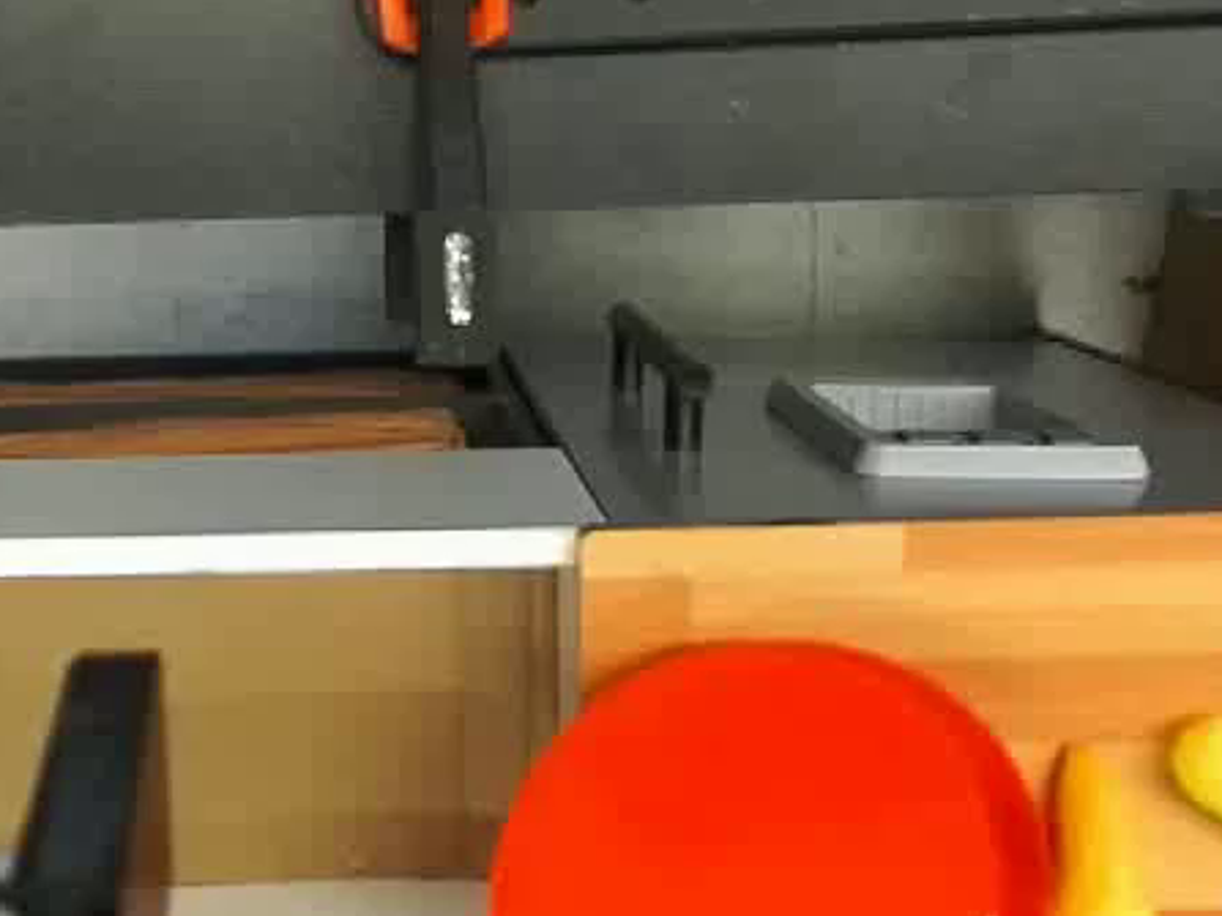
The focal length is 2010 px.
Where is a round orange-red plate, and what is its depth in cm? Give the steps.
Position in the image: (772, 846)
Endpoints: (493, 896), (1045, 896)
Size in the image = 1045 - 493 = 552 px
Physical size ≈ 18.5 cm
Depth = focal length × physical size / size in the image = 2010 × 18.5 / 552 = 67.4 cm
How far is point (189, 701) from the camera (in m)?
0.77
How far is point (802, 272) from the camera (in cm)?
128.7
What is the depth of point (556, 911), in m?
0.68
